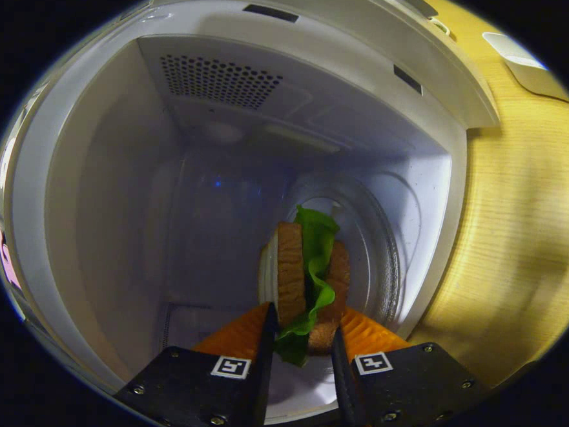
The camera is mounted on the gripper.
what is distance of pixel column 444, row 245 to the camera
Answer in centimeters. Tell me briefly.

Pixel column 444, row 245 is at a depth of 10.6 cm.

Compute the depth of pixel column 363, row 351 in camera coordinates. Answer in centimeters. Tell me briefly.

Looking through the camera, pixel column 363, row 351 is about 6.9 cm away.

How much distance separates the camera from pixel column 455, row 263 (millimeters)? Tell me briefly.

The distance between the lens and pixel column 455, row 263 is 118 mm.

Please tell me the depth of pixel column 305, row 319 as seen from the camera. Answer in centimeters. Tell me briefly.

Pixel column 305, row 319 is at a depth of 9.5 cm.

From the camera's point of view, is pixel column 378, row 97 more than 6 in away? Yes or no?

No.

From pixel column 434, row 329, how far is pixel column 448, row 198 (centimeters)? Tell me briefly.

Straight-line distance, pixel column 434, row 329 to pixel column 448, row 198: 12.8 cm.

